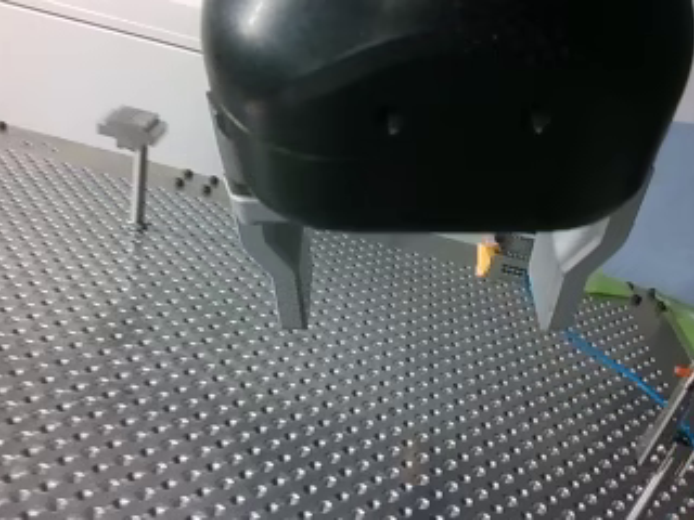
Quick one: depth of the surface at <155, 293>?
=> approx. 54.7 cm
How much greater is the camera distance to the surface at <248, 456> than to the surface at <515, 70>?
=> approx. 34.0 cm
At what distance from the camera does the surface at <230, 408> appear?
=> approx. 44.8 cm
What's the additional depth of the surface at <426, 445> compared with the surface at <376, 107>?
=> approx. 37.8 cm
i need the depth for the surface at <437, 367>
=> approx. 54.1 cm
